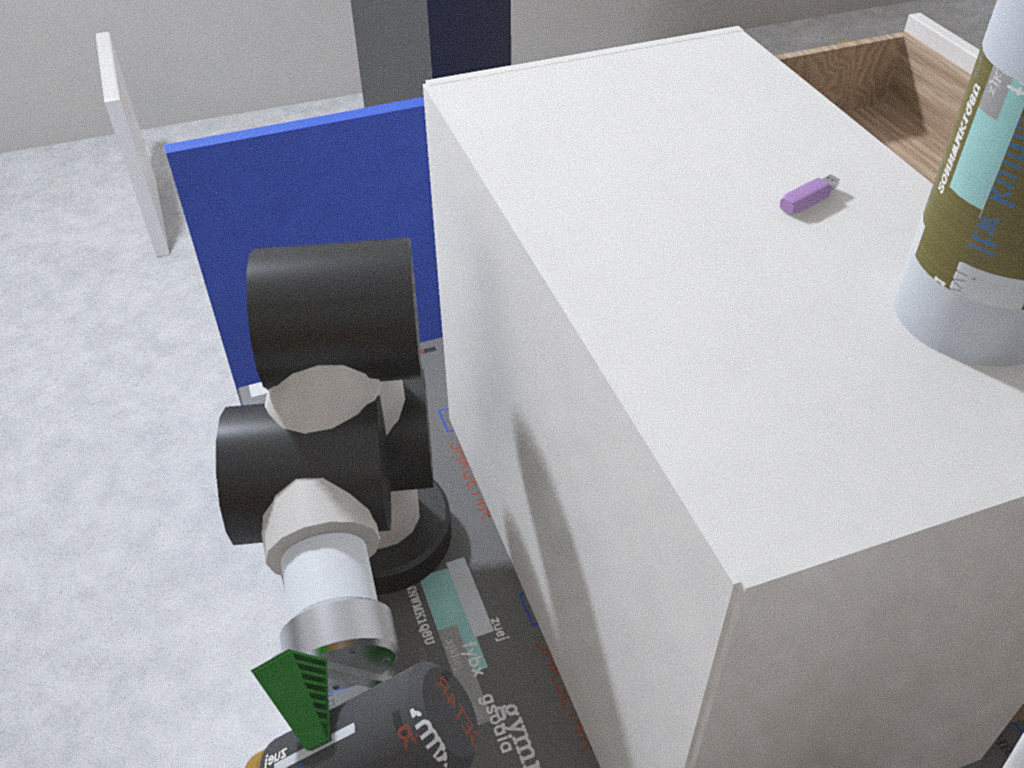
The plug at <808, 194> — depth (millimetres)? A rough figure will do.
620
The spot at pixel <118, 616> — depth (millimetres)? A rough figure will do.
1734
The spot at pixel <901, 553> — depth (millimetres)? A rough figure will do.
450
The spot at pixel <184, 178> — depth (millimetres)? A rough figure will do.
1097
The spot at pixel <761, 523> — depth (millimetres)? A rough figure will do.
445
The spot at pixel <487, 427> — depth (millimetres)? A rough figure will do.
847
